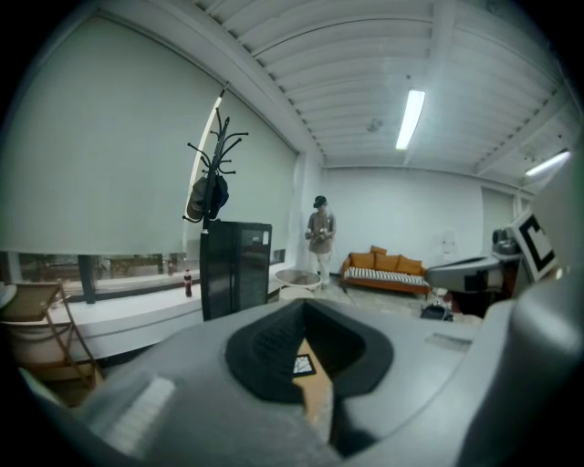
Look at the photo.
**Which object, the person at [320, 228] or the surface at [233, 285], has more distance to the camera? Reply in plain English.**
Measured from the camera, the farther of the person at [320, 228] and the surface at [233, 285] is the person at [320, 228].

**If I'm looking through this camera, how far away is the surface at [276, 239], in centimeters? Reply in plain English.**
The depth of the surface at [276, 239] is 208.1 cm.

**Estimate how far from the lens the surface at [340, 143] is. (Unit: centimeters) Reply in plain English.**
Seen from the camera, the surface at [340, 143] lies at a depth of 231.3 cm.

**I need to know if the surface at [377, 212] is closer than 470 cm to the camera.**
Yes.

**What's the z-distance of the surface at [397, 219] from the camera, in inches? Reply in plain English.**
The distance between the lens and the surface at [397, 219] is 94.8 in.

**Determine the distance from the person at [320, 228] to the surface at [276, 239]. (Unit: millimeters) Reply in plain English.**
The real-world distance between the person at [320, 228] and the surface at [276, 239] is approximately 697 mm.

